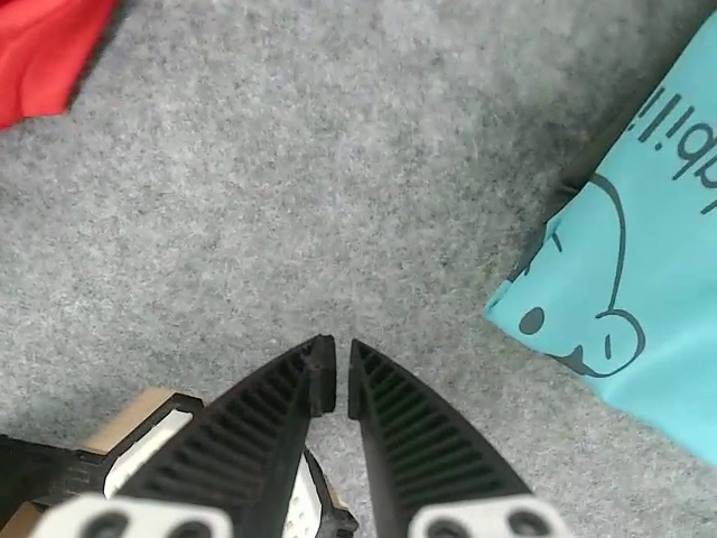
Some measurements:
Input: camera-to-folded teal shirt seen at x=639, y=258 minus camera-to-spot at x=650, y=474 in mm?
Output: -86 mm, approximately.
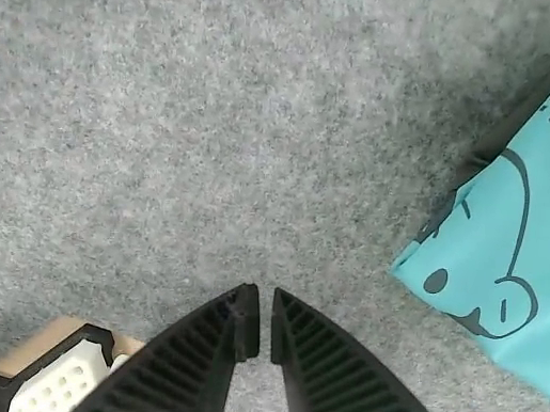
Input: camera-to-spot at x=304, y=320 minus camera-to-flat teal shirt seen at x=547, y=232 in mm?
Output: -73 mm, approximately.
